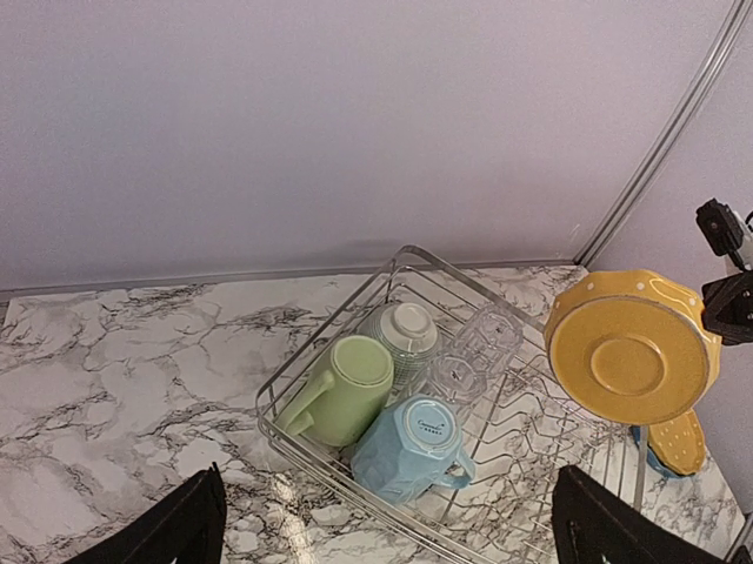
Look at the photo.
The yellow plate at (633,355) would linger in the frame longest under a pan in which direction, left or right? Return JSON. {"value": "right"}
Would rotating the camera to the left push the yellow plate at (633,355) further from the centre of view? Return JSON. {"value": "yes"}
